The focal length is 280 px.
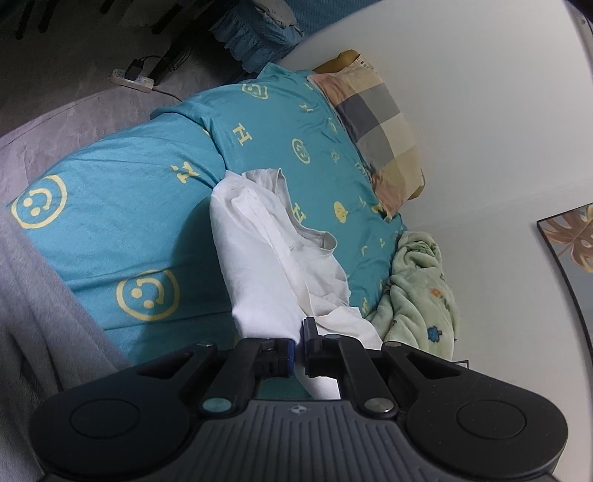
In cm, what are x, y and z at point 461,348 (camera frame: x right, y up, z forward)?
(64.5, -35.8, 92.7)

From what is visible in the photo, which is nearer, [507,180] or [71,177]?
[71,177]

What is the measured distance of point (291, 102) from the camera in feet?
2.329

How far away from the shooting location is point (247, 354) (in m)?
0.088

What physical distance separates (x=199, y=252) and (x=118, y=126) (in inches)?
25.99

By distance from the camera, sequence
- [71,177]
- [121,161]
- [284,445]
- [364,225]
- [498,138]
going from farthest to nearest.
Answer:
[498,138], [364,225], [121,161], [71,177], [284,445]

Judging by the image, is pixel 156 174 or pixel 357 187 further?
pixel 357 187

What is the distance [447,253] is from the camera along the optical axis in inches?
53.30

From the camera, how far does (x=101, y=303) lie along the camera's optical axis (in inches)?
9.27

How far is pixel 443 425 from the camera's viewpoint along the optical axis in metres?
0.048

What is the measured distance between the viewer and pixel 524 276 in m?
0.940

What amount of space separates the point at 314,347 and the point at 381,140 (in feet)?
3.894

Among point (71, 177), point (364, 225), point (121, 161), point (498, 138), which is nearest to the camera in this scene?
point (71, 177)

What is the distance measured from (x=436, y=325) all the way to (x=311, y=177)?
536 mm

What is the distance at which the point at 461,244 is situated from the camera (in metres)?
1.336

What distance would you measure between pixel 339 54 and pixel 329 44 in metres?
0.139

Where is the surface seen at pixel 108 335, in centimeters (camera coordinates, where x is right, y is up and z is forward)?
(-20.1, -8.1, 23.2)

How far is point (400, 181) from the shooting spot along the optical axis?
1203 mm

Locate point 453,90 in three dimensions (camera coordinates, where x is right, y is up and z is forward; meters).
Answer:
(0.789, 0.859, 1.060)

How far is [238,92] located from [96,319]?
0.557 meters

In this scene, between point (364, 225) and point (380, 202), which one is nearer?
point (364, 225)

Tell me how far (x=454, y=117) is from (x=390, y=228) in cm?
74.1

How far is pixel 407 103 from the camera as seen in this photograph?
1193 mm
